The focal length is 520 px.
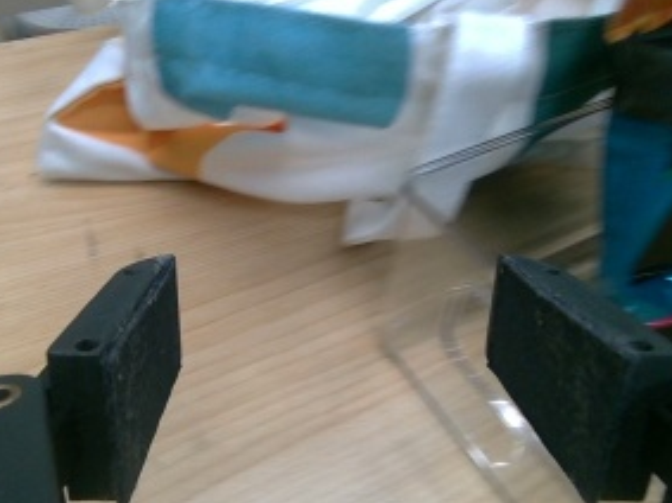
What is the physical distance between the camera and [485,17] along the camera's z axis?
0.537ft

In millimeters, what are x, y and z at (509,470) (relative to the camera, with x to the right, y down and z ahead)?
(57, 73, 175)

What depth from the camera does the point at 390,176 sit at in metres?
0.209

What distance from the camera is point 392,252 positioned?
0.249m

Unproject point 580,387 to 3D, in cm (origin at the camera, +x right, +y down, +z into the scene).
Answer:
(3.6, 2.0, 8.0)

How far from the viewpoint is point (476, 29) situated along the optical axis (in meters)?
0.160

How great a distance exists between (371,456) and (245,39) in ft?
0.481

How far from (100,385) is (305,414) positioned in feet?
0.421

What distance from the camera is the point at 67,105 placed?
0.258 meters

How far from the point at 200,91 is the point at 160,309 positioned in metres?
0.115

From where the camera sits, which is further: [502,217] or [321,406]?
[502,217]

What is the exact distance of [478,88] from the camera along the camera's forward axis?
0.161 meters

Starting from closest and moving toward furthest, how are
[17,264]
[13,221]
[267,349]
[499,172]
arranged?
[267,349] < [17,264] < [13,221] < [499,172]

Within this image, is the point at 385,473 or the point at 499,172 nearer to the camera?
the point at 385,473

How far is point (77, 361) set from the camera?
0.210 ft

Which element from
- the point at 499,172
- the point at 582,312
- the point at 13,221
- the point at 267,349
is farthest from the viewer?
the point at 499,172

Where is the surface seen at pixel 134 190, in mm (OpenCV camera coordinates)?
(-111, -33, 273)

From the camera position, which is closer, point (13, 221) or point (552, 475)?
point (552, 475)

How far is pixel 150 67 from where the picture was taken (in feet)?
0.605

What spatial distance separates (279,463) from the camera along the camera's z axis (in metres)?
0.171

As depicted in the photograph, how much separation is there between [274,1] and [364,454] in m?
0.291

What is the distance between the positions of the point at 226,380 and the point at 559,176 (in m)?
0.216

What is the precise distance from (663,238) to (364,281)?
0.112 meters
